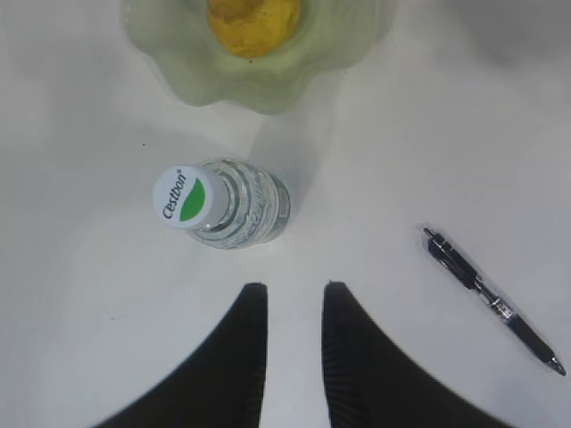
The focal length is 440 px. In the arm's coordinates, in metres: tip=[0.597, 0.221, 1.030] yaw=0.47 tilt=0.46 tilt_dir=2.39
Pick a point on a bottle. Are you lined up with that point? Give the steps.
Bottle: pixel (227, 208)
Spot straight below the gripper: (341, 257)
Gap right in the image ≈ -0.050 m
Gap up in the image ≈ 0.033 m
Image right, in the arm's axes = (cos(yaw), sin(yaw)) = (cos(0.47), sin(0.47)) = (0.892, 0.453)
Image up, in the arm's axes = (-sin(yaw), cos(yaw)) = (-0.453, 0.892)
Move = gap right * image right + gap up * image up = -0.050 * (0.892, 0.453) + 0.033 * (-0.453, 0.892) = (-0.060, 0.007) m
Target = tip + move = (0.597, 0.221) + (-0.060, 0.007) = (0.537, 0.228) m
Distance to move = sqrt((-0.060)^2 + 0.007^2) = 0.060 m
Lined up (within 0.02 m)? 0.060 >= 0.02, so no
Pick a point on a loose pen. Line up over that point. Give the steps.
Loose pen: pixel (492, 300)
Spot straight below the gripper: (341, 257)
Gap right in the image ≈ 0.116 m
Gap up in the image ≈ -0.032 m
Image right, in the arm's axes = (cos(yaw), sin(yaw)) = (cos(0.47), sin(0.47)) = (0.892, 0.453)
Image up, in the arm's axes = (-sin(yaw), cos(yaw)) = (-0.453, 0.892)
Move = gap right * image right + gap up * image up = 0.116 * (0.892, 0.453) + (-0.032) * (-0.453, 0.892) = (0.118, 0.024) m
Target = tip + move = (0.597, 0.221) + (0.118, 0.024) = (0.715, 0.245) m
Distance to move = sqrt(0.118^2 + 0.024^2) = 0.120 m
Already lined up (within 0.02 m)? 0.120 >= 0.02, so no
